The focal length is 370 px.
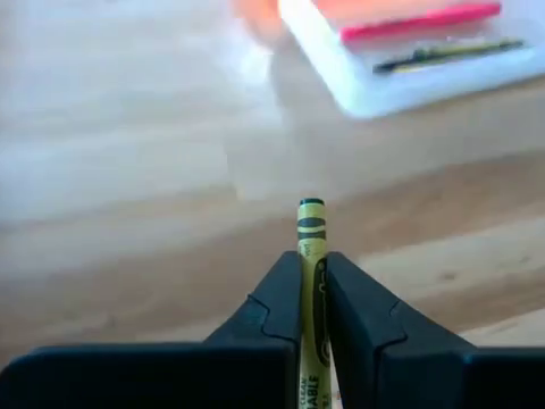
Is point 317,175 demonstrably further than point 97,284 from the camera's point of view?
Yes

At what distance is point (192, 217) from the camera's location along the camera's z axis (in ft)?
0.607

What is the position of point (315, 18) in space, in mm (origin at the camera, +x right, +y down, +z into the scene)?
(29, -124, 245)

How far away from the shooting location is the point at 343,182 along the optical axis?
206 millimetres

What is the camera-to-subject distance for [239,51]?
259 mm

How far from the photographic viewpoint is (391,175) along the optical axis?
0.211 m

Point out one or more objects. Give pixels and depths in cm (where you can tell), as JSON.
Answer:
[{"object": "supply box", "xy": [452, 57]}, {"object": "yellow-green crayon", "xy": [309, 227], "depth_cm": 9.9}]

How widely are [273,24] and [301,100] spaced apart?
8.3 cm

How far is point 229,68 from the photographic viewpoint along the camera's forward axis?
24.8 cm

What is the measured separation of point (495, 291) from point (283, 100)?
0.163 m

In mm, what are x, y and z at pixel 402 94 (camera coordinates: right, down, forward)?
(85, -71, 237)

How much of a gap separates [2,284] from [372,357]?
16.4 centimetres

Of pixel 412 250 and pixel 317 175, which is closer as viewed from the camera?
pixel 412 250

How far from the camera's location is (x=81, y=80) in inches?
9.03

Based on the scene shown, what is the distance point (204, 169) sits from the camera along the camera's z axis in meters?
0.202

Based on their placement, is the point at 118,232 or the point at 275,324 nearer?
the point at 275,324

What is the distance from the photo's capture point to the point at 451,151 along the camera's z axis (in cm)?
22.6

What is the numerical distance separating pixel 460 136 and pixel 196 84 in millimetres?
173
